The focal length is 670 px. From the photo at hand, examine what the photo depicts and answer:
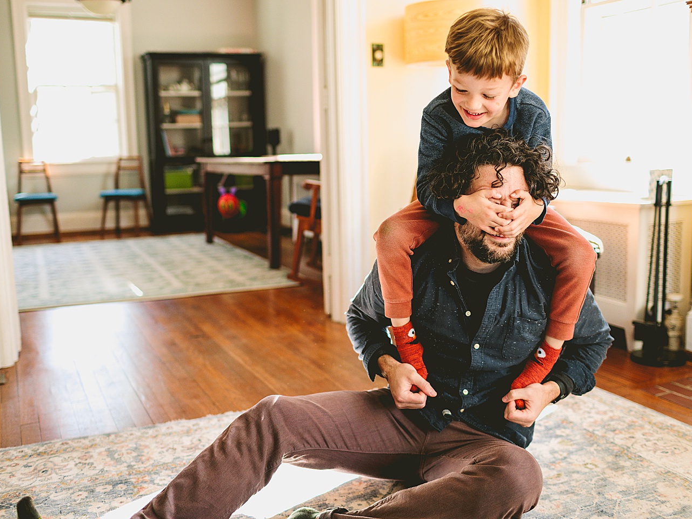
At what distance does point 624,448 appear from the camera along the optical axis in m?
2.10

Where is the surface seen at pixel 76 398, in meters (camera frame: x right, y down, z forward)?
(-1.06, 0.55, 2.59)

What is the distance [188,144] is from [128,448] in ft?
20.2

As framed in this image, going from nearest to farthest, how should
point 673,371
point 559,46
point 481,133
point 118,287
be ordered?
1. point 481,133
2. point 673,371
3. point 559,46
4. point 118,287

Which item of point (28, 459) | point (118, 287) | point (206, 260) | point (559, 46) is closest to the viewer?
point (28, 459)

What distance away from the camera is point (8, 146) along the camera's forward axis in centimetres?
730

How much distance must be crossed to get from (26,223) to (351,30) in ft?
17.8

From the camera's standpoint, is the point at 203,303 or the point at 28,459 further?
the point at 203,303

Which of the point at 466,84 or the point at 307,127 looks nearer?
the point at 466,84

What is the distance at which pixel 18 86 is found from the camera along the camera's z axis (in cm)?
724

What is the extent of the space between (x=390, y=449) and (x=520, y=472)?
0.98 feet

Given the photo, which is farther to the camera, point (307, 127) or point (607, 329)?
point (307, 127)

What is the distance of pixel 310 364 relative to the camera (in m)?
2.95

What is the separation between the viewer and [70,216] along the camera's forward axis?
7.68 m

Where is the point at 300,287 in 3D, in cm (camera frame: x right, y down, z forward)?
(-31, 19, 453)

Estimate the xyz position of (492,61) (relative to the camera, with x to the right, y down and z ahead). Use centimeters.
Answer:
(32, -43, 145)

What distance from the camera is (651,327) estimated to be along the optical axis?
2.97 m

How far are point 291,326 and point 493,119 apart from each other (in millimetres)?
2161

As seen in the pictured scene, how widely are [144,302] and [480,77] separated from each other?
3.23 m

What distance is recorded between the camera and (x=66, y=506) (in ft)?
5.72

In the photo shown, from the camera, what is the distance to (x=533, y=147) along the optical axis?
156 centimetres

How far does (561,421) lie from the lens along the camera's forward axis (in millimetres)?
2312

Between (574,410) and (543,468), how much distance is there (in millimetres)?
514
